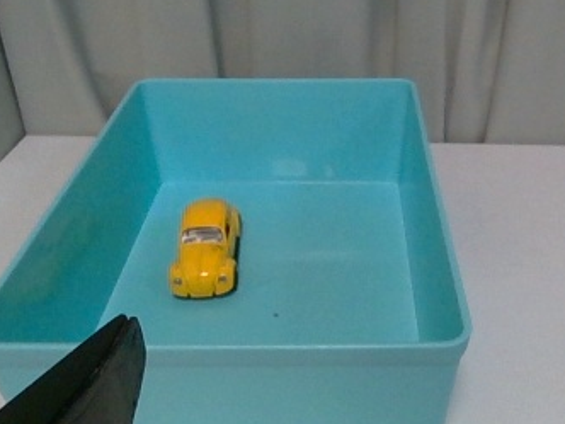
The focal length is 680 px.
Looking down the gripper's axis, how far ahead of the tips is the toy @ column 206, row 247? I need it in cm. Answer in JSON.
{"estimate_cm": 31.0}
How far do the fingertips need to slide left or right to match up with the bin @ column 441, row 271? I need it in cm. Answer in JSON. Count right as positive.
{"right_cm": 4.3}
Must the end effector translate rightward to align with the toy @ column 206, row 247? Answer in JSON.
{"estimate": false}
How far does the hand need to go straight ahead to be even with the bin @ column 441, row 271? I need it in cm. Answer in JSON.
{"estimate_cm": 21.2}
